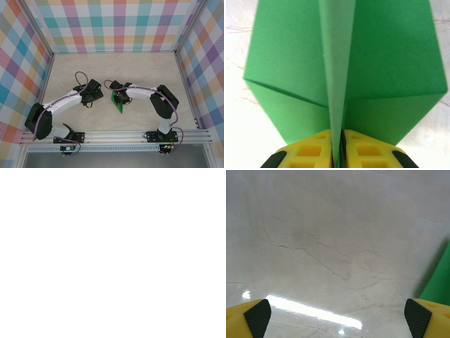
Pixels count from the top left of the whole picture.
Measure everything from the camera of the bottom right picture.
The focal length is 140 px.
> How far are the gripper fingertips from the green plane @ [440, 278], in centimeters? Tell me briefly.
17.0 centimeters in a straight line.
